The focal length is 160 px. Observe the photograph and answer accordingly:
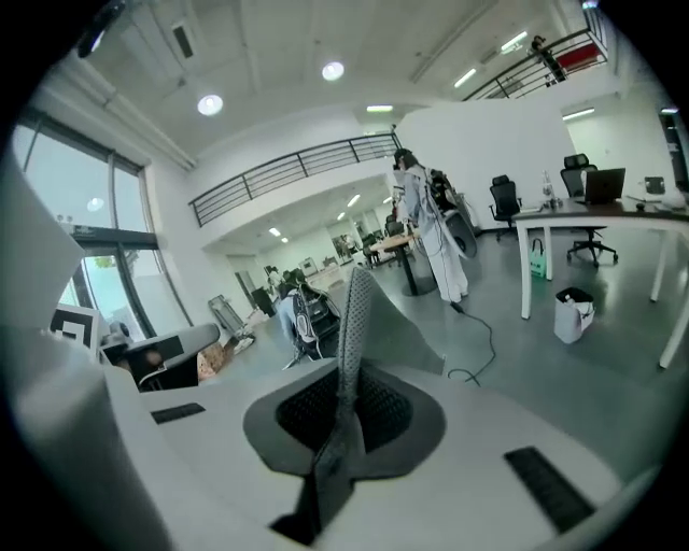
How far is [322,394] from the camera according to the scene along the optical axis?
77 millimetres

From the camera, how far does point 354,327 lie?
93mm

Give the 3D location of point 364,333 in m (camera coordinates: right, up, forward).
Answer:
(0.008, -0.033, 0.094)

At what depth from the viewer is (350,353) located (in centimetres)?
8.8

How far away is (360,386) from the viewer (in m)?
0.088

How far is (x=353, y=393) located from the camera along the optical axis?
0.087 meters

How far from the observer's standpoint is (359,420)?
87 mm

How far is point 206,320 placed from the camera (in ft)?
7.570

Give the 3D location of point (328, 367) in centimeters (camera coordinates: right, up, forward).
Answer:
(-1.2, -5.1, 8.5)

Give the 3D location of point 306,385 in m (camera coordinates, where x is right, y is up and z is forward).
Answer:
(-0.021, -0.053, 0.069)

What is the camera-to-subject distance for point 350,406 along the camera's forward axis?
0.283 ft

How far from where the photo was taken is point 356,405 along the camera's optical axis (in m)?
0.087
